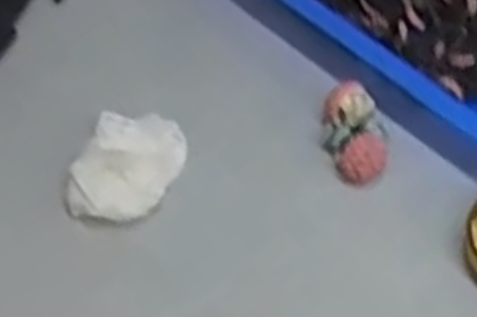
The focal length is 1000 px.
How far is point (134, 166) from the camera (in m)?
0.40
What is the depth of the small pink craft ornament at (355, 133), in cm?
42.3
